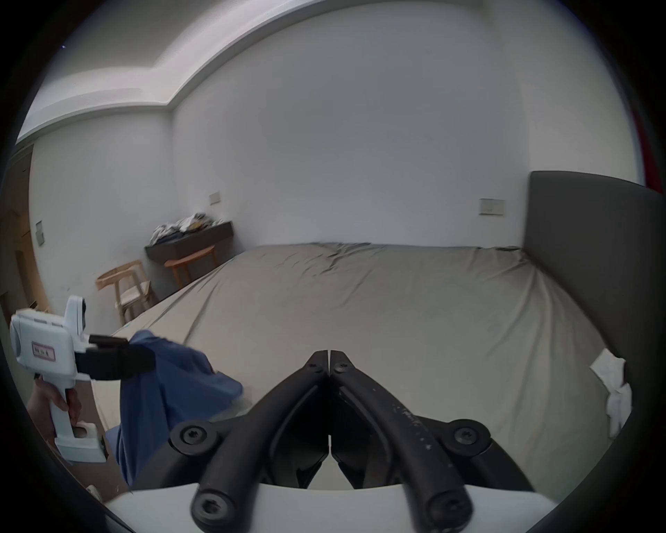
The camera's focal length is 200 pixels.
Question: Camera-to-pixel <246, 367> range? Use millimetres.
Answer: 441 mm

Question: Which is further into the scene, pixel <351, 339> or pixel <187, 295>?
Answer: pixel <187, 295>

Question: Between pixel <394, 234> and pixel <279, 106>, how far is it? Use millimetres.
Answer: 1207 mm

